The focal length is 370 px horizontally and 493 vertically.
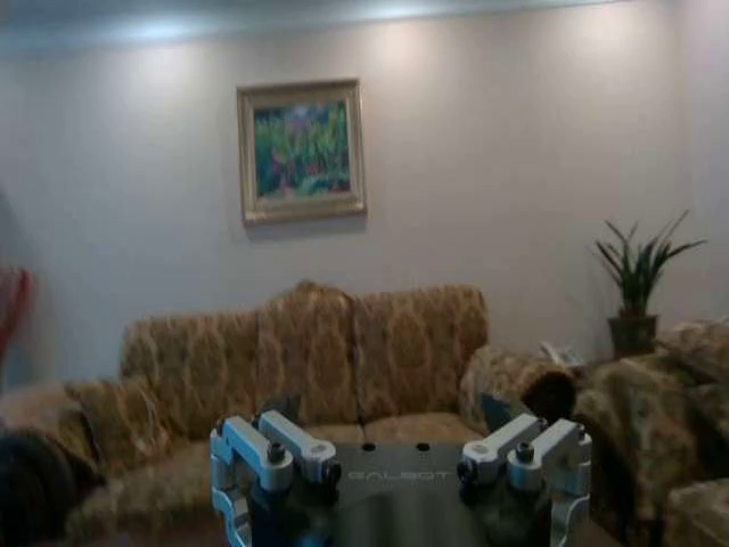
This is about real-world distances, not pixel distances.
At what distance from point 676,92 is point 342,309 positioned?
244.2 centimetres

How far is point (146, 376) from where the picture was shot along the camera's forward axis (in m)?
1.94

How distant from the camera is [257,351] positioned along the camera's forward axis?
79.55 inches

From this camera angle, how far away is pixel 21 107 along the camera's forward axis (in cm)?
231.4

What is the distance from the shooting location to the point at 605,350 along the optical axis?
2354 millimetres

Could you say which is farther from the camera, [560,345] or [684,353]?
[560,345]

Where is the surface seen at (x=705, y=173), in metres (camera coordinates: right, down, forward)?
(2.116, -0.497, 2.311)

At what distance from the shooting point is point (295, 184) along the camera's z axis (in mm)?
2350

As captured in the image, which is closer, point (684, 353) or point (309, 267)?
point (684, 353)

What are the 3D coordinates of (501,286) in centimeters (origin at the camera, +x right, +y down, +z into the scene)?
(84.9, 3.2, 235.3)

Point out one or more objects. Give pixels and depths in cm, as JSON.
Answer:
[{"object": "framed painting", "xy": [302, 150], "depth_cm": 235.2}, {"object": "potted plant", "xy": [640, 279], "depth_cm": 211.2}]

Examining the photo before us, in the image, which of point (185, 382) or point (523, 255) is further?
point (523, 255)

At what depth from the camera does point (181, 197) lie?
232.0cm

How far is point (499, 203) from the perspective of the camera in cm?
237.6

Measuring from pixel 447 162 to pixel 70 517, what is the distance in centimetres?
225.4

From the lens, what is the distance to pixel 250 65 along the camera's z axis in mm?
2375

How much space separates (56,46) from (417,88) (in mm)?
2302

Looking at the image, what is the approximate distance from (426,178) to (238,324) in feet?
4.32
